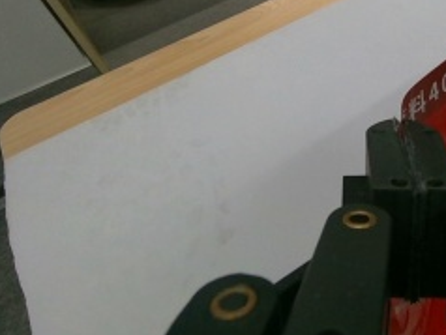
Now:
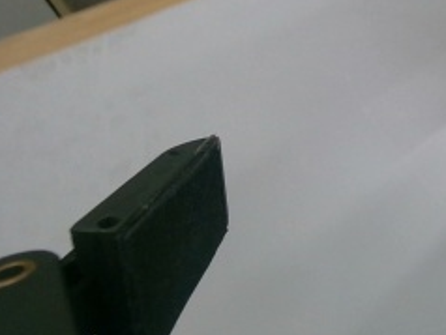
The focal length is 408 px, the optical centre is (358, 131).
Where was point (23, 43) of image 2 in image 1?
[85, 96]
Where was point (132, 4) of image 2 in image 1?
[176, 54]
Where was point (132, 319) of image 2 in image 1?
on the gripper
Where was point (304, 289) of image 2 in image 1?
hidden
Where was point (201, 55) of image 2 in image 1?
[250, 105]
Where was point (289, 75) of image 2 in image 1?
[331, 123]
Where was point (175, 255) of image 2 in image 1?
on the gripper
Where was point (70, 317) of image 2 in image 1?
on the gripper
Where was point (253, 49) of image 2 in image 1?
[296, 99]
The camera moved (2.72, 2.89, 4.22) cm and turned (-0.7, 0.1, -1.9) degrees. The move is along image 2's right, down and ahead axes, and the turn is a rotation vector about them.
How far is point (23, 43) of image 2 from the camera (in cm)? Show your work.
Same point in image 1: (85, 96)
Lens distortion: small
Corrected for the turn = (85, 96) rotated by (0.7, -0.1, 1.9) degrees = (85, 82)
Parallax in x = 85 - 23 = 62 px
Pixels from centre = 85 - 358 = -273 px
Depth = (focal length * move right - pixels from centre * move ahead) / parallax = (408 * 2.72 - (-273) * 4.22) / 62 = (1109.76 - (-1152.06)) / 62 = 2261.82 / 62 = 36.5 cm
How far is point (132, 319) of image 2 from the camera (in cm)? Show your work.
Same point in image 1: it moves with the camera, so can't triangulate
Depth by eye: about 6.3 cm
